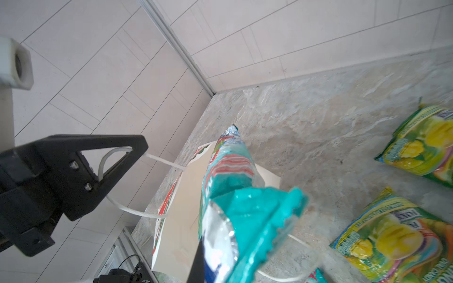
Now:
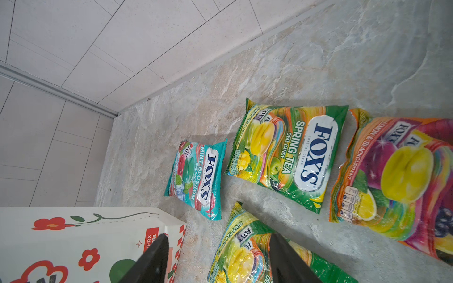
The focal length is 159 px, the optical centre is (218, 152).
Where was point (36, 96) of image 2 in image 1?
[174, 57]
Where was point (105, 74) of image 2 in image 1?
[236, 54]
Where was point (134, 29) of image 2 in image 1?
[297, 20]
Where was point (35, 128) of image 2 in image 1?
[164, 79]
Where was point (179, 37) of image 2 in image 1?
[333, 36]
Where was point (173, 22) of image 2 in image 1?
[339, 21]
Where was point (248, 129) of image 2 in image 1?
[423, 123]
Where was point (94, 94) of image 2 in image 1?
[211, 69]
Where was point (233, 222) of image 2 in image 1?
[388, 201]
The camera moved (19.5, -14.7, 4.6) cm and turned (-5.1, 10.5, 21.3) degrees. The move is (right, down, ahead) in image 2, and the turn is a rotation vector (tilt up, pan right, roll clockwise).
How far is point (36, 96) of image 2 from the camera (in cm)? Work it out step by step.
Match in image 1: (174, 57)
Lens distortion: small, but non-square pixels can throw off triangulation
Depth by eye ≈ 58.3 cm
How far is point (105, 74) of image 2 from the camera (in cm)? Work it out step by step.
Match in image 1: (236, 54)
Lens distortion: small, but non-square pixels can throw off triangulation
Depth by eye ≈ 53.3 cm
